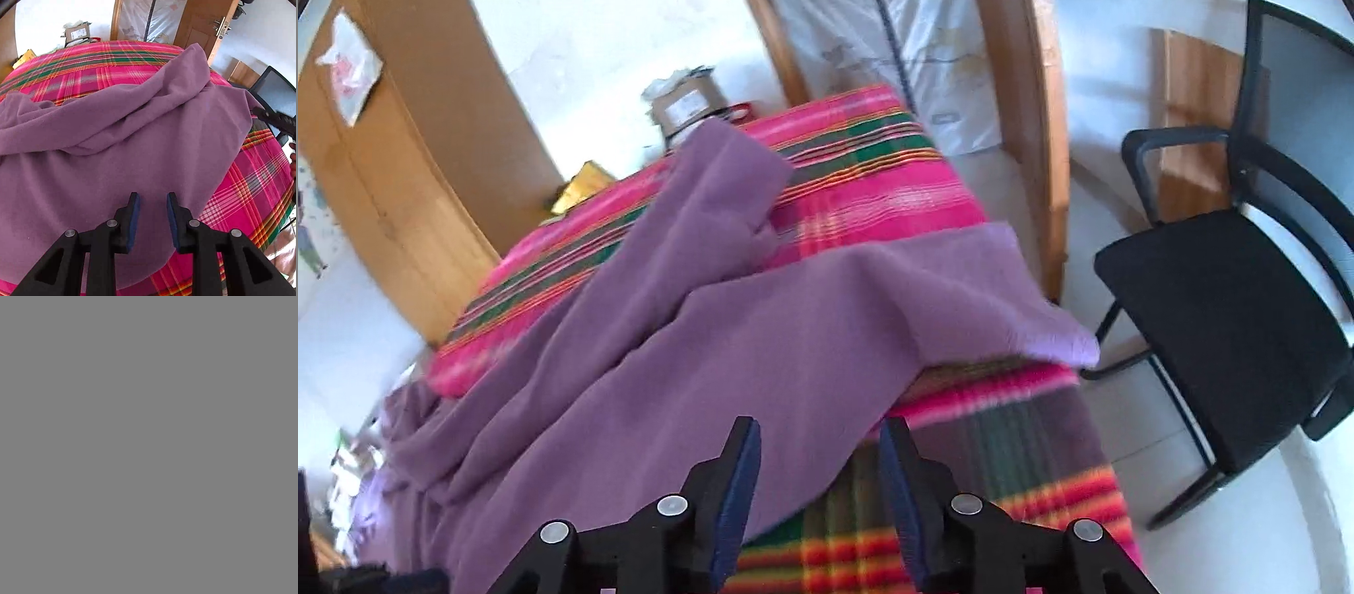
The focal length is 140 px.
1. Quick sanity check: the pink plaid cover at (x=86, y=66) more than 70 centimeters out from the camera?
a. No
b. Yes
a.
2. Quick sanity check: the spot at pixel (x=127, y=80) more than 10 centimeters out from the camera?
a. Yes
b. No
a.
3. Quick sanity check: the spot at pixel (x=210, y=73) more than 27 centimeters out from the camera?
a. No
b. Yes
b.
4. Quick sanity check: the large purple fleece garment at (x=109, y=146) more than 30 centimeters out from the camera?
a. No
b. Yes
a.
